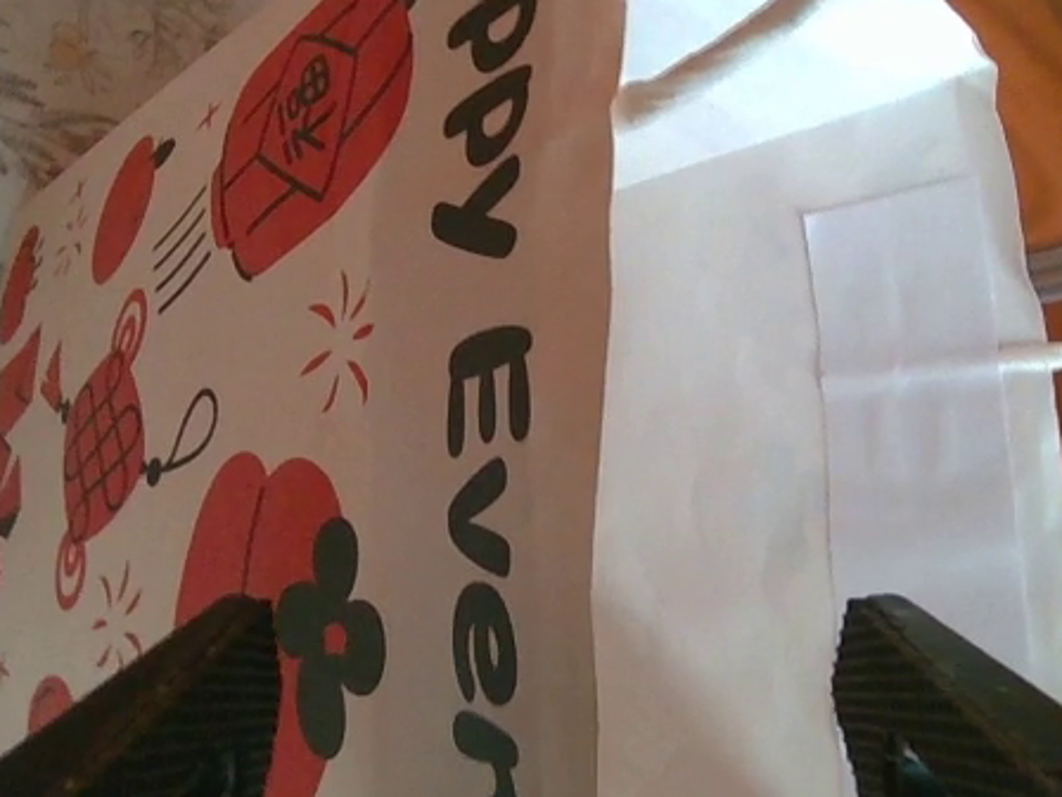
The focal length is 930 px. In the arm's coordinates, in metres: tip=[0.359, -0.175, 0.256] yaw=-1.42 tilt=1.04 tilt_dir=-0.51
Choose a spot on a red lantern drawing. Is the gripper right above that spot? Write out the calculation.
Red lantern drawing: at (318, 110)
Spot straight below the gripper: (495, 635)
Error right in the picture ≈ 0.001 m
Error up in the picture ≈ 0.086 m
Picture right, in the arm's axes = (cos(yaw), sin(yaw)) = (cos(-1.42), sin(-1.42)) = (0.150, -0.989)
Picture up, in the arm's axes = (-sin(yaw), cos(yaw)) = (0.989, 0.150)
Move = error right × picture right + error up × picture up = 0.001 × (0.150, -0.989) + 0.086 × (0.989, 0.150) = (0.085, 0.012) m
Target = tip + move = (0.359, -0.175) + (0.085, 0.012) = (0.444, -0.163) m
Length of the move = √(0.085² + 0.012²) = 0.086 m
Lined up (within 0.02 m)? 0.086 ≥ 0.02, so no
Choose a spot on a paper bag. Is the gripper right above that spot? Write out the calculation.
Paper bag: at (555, 440)
Spot straight below the gripper: (495, 635)
Error right in the picture ≈ -0.003 m
Error up in the picture ≈ 0.021 m
Picture right, in the arm's axes = (cos(yaw), sin(yaw)) = (cos(-1.42), sin(-1.42)) = (0.150, -0.989)
Picture up, in the arm's axes = (-sin(yaw), cos(yaw)) = (0.989, 0.150)
Move = error right × picture right + error up × picture up = -0.003 × (0.150, -0.989) + 0.021 × (0.989, 0.150) = (0.020, 0.006) m
Target = tip + move = (0.359, -0.175) + (0.020, 0.006) = (0.379, -0.169) m
Length of the move = √(0.020² + 0.006²) = 0.021 m
Lined up (within 0.02 m)? 0.021 ≥ 0.02, so no
